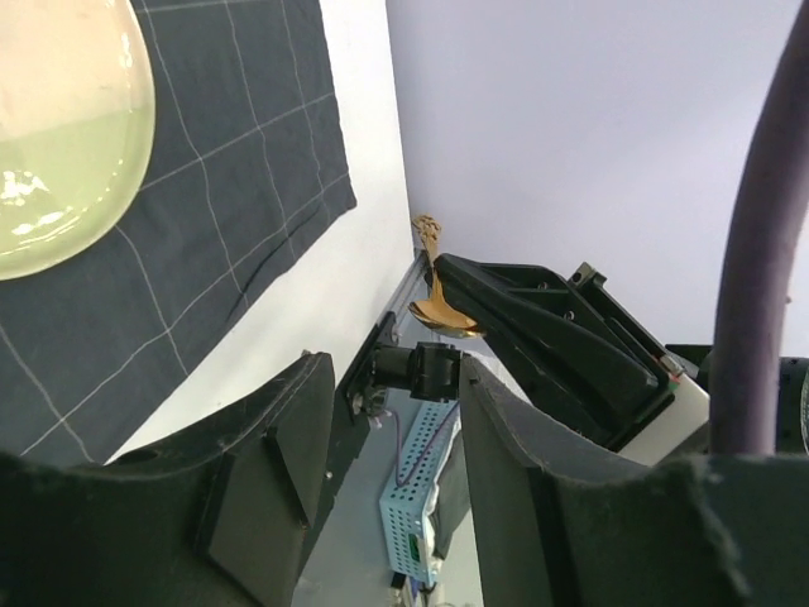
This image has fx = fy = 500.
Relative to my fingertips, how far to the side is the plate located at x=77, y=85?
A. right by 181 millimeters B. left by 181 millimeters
B. left by 181 millimeters
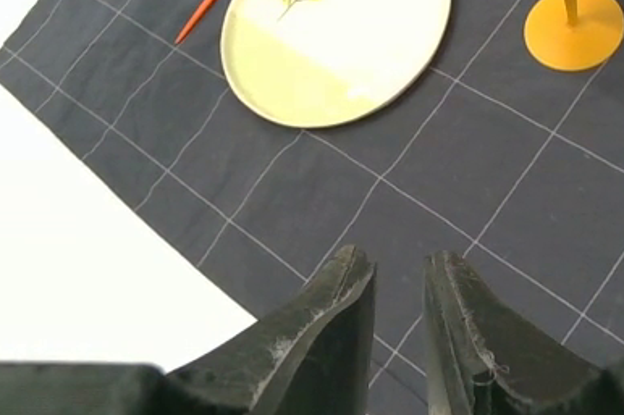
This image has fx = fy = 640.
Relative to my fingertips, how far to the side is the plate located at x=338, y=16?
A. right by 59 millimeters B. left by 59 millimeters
B. left by 59 millimeters
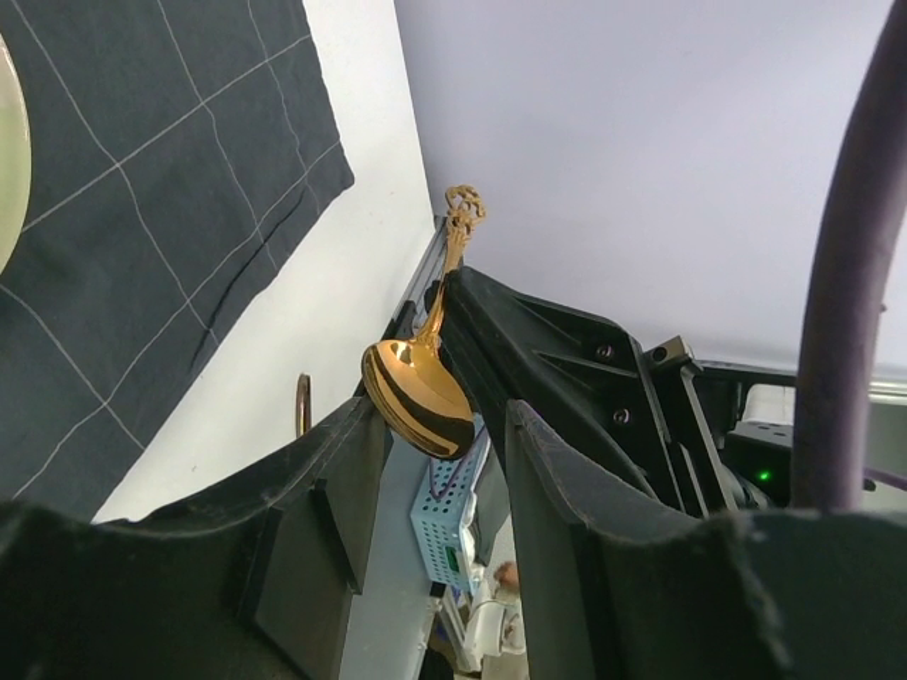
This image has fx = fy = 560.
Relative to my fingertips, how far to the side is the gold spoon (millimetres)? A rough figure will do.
left by 6 millimeters
